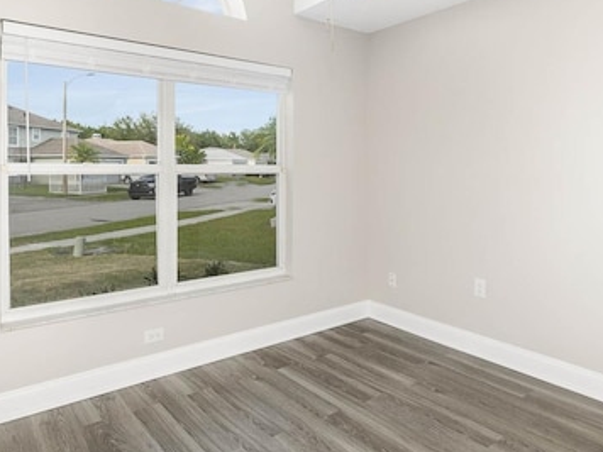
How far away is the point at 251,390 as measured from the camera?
9.16ft

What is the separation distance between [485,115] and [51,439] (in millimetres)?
3182

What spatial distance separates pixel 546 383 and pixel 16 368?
306 centimetres

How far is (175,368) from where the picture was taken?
298 centimetres

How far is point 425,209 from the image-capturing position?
353cm

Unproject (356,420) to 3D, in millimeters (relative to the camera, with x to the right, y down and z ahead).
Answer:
(285, 1005, 2505)

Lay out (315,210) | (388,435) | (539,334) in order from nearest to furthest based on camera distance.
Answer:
1. (388,435)
2. (539,334)
3. (315,210)

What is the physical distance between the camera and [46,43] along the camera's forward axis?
230 centimetres

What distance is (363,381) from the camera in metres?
2.92

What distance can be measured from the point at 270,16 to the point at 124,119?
1.33 metres

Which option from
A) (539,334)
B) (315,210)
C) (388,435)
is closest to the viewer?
(388,435)

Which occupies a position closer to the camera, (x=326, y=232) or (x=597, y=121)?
(x=597, y=121)

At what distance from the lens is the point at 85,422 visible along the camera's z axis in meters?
2.43

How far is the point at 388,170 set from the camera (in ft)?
12.4

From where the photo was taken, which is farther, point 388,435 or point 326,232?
point 326,232

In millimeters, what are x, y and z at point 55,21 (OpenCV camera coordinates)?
(-1358, -1131, 2295)

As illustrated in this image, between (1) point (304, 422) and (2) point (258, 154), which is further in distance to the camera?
(2) point (258, 154)

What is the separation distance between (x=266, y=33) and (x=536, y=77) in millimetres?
1855

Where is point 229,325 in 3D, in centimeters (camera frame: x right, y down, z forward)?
(-51, 68, 325)

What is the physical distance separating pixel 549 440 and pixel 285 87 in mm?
2686

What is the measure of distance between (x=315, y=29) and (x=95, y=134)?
75.1 inches

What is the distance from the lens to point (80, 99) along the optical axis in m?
2.52

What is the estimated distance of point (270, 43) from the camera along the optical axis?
319 cm
